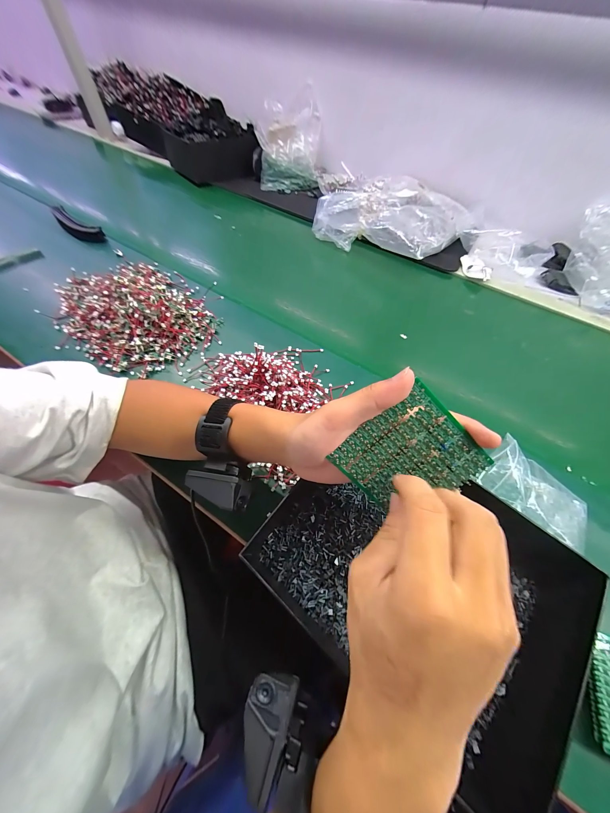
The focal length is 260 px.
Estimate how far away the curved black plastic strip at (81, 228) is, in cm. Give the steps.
Opposite edges: (51, 211), (106, 239)
Actual span ≈ 13.5 cm
Span in pixels = √((106 − 51)² + (239 − 211)²) = 62 px
Depth = focal length × actual span ÷ span in pixels = 260 × 13.5 ÷ 62 = 56.6 cm
